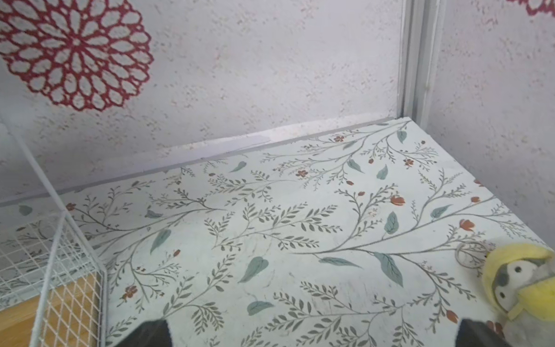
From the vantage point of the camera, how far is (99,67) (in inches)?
17.14

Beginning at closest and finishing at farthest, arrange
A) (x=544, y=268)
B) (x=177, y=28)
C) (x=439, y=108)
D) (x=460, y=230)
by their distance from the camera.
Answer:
(x=544, y=268)
(x=460, y=230)
(x=177, y=28)
(x=439, y=108)

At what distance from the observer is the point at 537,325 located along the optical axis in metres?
0.192

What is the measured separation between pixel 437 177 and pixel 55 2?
19.48 inches

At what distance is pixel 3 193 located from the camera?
19.52 inches

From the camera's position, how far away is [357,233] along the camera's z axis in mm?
322

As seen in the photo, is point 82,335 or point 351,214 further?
point 351,214

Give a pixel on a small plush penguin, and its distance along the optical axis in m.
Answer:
(546, 299), 0.186 m

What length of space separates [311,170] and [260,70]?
166mm

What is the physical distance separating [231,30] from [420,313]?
1.272 feet

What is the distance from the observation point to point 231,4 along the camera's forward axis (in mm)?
416

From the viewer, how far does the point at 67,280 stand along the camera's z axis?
337 millimetres

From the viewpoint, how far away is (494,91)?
1.136 feet

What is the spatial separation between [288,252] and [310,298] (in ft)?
0.176

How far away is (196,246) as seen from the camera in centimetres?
34.5

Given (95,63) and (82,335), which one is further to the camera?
(95,63)

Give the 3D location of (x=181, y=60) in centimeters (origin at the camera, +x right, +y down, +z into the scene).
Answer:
(-12.9, -14.7, 44.4)

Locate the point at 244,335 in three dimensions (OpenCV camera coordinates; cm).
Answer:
(-2.5, 12.2, 26.3)
